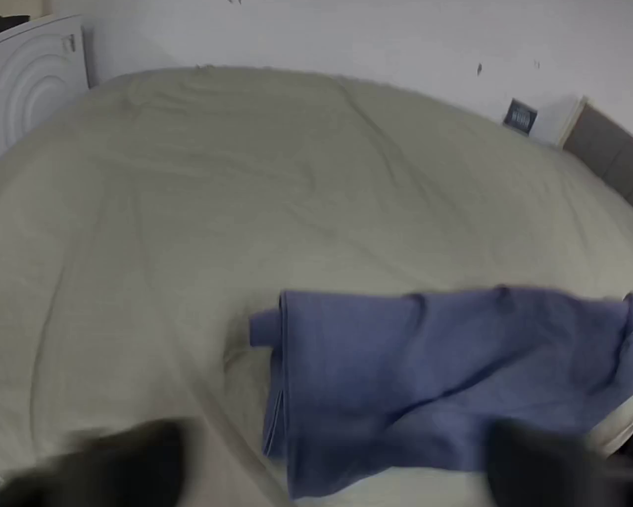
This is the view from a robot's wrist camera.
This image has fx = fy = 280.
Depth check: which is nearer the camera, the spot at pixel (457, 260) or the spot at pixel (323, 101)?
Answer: The spot at pixel (457, 260).
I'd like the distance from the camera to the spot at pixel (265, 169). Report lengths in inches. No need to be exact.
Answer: 13 inches.
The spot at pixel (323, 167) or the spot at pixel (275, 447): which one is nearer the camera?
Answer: The spot at pixel (275, 447).
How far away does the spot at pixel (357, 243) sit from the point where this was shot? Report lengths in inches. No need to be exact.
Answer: 10 inches.
